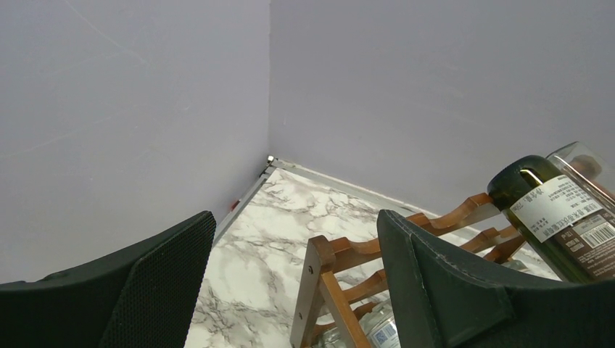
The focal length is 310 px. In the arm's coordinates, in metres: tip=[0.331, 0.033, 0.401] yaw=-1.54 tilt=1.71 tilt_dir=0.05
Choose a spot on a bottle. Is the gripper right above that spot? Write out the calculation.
Bottle: pixel (558, 217)
Going straight down, the gripper lands: below the picture
Error right in the picture ≈ 0.265 m
Error up in the picture ≈ 0.100 m
Picture right, in the arm's axes = (cos(yaw), sin(yaw)) = (cos(-1.54), sin(-1.54)) = (0.031, -1.000)
Picture up, in the arm's axes = (-sin(yaw), cos(yaw)) = (1.000, 0.031)
Move = error right × picture right + error up × picture up = 0.265 × (0.031, -1.000) + 0.100 × (1.000, 0.031) = (0.108, -0.262) m
New position = tip + move = (0.331, 0.033) + (0.108, -0.262) = (0.439, -0.229) m
Length of the move = √(0.108² + (-0.262)²) = 0.283 m
Lined up (within 0.02 m)? 0.283 ≥ 0.02, so no
